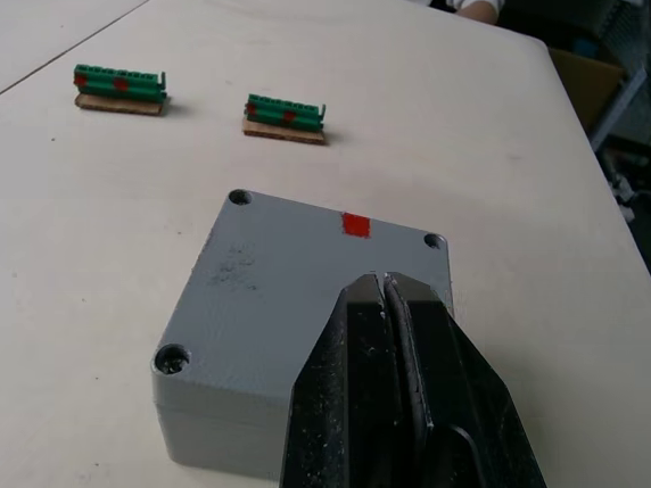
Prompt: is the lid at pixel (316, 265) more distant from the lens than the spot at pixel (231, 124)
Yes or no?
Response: no

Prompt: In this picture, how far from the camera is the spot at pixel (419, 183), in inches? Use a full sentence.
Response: The depth of the spot at pixel (419, 183) is 10.2 in.

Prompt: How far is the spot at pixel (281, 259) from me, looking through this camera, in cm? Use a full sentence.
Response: Relative to the camera, the spot at pixel (281, 259) sits at a depth of 12.9 cm.

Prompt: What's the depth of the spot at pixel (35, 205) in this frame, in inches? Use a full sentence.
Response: The range from the camera to the spot at pixel (35, 205) is 7.6 in.

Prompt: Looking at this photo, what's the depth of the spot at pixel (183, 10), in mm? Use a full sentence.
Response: The camera is separated from the spot at pixel (183, 10) by 364 mm.

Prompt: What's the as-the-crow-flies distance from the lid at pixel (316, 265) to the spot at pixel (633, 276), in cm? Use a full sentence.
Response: A straight line from the lid at pixel (316, 265) to the spot at pixel (633, 276) would be 20.5 cm long.

